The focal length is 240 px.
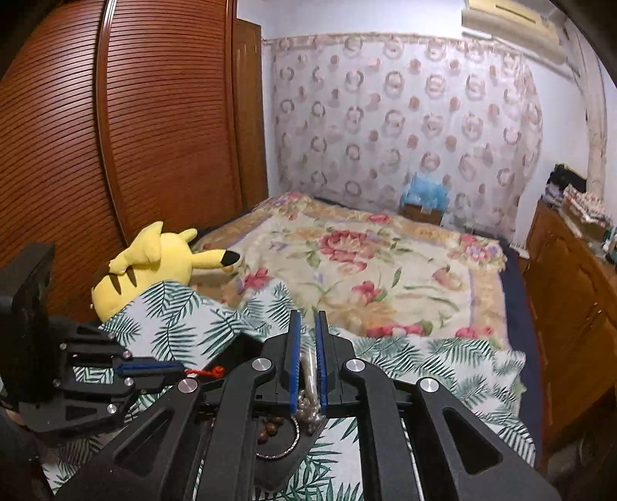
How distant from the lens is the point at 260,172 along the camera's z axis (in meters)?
2.164

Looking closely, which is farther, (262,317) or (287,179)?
(287,179)

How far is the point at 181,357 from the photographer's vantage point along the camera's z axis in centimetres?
27.7

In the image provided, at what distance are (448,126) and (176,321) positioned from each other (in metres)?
1.938

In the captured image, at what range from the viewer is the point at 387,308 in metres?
0.714

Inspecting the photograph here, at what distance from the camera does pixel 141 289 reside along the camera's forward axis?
0.584m

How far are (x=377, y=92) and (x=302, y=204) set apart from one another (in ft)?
3.677

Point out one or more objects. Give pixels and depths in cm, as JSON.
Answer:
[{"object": "slatted wardrobe", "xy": [116, 153], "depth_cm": 61.0}]

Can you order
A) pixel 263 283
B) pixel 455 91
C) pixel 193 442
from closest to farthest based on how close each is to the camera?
pixel 193 442 → pixel 263 283 → pixel 455 91

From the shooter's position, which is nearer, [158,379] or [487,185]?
[158,379]

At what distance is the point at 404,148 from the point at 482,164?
2.095ft

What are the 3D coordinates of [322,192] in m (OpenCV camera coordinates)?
(0.141, -0.621, 2.133)

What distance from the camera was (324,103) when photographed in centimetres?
166.8

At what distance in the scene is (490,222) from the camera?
4.767 ft

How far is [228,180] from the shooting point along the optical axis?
1.214 m

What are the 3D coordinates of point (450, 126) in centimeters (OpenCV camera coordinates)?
(105.7, -99.2, 131.6)

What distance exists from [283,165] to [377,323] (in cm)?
192.8

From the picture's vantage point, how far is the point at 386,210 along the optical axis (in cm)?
192.3
